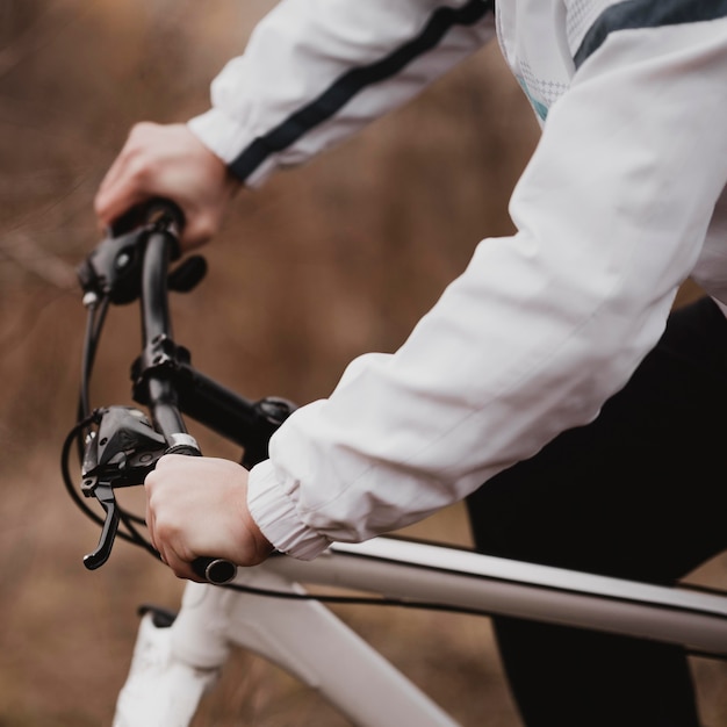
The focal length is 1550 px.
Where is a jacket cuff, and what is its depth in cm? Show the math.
Pixel: (280, 516)
Edge pixels: (250, 472), (311, 559)
Size in the image = sqrt((311 - 250)^2 + (559 - 472)^2) = 106 px
Real size ≈ 8.3 cm
Depth = focal length * real size / size in the image = 1550 * 8.3 / 106 = 121.4 cm
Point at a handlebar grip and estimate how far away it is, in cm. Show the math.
Pixel: (203, 563)
Edge pixels: (180, 434), (218, 584)
Size in the image = sqrt((218 - 180)^2 + (584 - 434)^2) = 155 px
Real size ≈ 12.2 cm
Depth = focal length * real size / size in the image = 1550 * 12.2 / 155 = 122.0 cm
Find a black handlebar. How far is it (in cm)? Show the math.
Pixel: (158, 378)
Edge pixels: (144, 210), (200, 576)
Size in the image = sqrt((200 - 144)^2 + (576 - 210)^2) = 370 px
Real size ≈ 34.6 cm
Depth = focal length * real size / size in the image = 1550 * 34.6 / 370 = 144.9 cm
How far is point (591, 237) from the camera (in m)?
1.109
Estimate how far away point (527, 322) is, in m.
1.125
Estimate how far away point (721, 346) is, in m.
1.556
